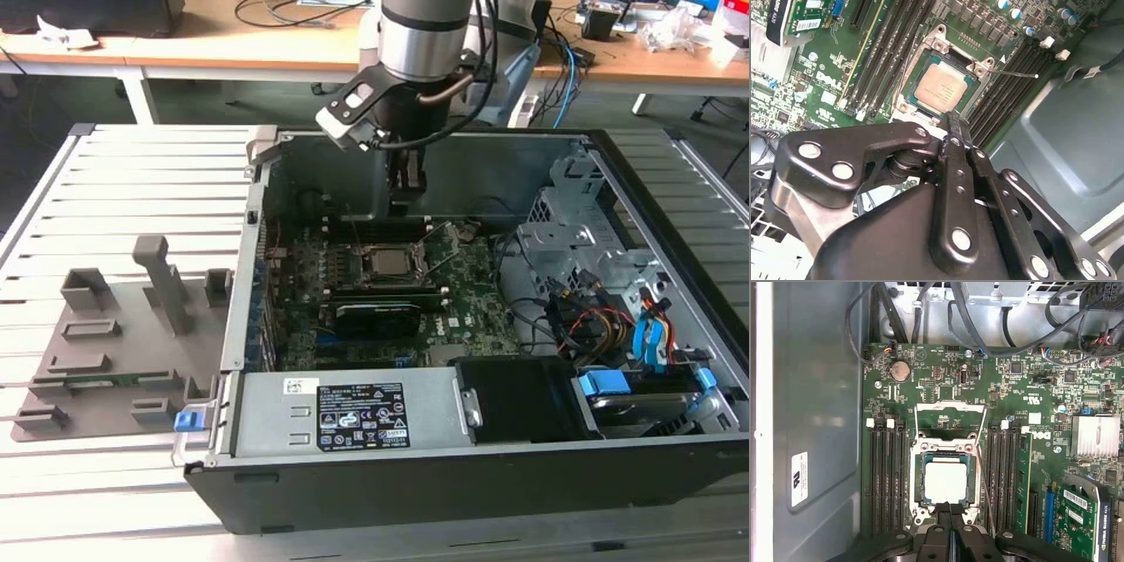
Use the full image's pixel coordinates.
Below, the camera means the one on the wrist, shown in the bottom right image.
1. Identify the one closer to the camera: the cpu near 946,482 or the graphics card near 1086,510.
The graphics card
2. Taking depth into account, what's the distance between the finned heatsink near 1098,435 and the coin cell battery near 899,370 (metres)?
About 0.219 m
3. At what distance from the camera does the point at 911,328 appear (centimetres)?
About 26.1 cm
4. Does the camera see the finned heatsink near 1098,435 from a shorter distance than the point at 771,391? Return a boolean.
False
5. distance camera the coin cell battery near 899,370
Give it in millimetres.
About 240 mm
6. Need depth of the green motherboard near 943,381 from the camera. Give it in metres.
About 0.247 m
